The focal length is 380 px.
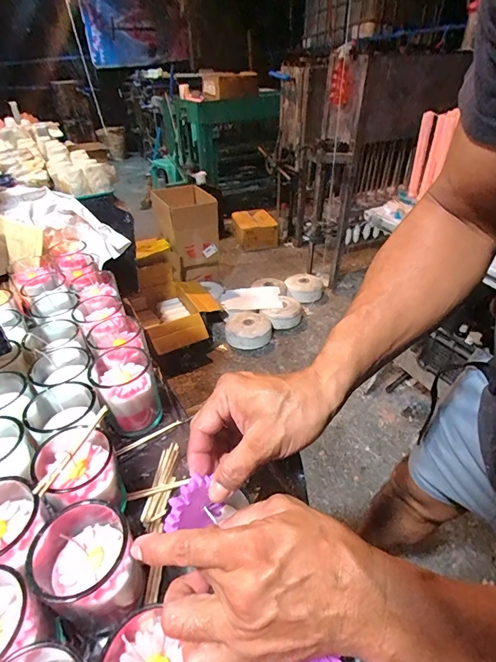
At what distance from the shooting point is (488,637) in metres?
0.192

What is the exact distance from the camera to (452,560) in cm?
101.1

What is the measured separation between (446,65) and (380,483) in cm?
192.8

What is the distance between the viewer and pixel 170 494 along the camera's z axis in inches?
16.36

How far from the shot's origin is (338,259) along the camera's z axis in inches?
78.87

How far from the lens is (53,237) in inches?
30.70

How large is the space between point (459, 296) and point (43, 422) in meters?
0.464

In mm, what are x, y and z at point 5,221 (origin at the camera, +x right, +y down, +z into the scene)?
(-459, -207, 711)

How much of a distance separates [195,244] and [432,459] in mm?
1597

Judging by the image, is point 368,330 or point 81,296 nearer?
point 368,330

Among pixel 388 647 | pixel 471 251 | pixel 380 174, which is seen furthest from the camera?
pixel 380 174

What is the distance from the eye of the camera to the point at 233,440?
13.84 inches

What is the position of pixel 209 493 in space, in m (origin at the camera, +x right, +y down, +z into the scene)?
(-0.031, 0.130, 0.300)

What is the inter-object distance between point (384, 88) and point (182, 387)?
1597mm

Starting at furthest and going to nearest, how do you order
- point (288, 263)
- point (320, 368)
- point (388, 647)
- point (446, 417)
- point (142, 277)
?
1. point (288, 263)
2. point (142, 277)
3. point (446, 417)
4. point (320, 368)
5. point (388, 647)

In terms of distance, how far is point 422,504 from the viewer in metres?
0.659

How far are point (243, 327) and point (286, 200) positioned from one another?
124.8 cm

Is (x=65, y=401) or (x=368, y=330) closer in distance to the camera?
(x=368, y=330)

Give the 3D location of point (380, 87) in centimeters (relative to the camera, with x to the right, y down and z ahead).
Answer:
(59.2, -108.7, 167.5)

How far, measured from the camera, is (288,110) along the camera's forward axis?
2.268 m

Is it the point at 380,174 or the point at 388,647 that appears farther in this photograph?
the point at 380,174

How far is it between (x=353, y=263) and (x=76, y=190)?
1.594 m

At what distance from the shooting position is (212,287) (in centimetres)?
198.5
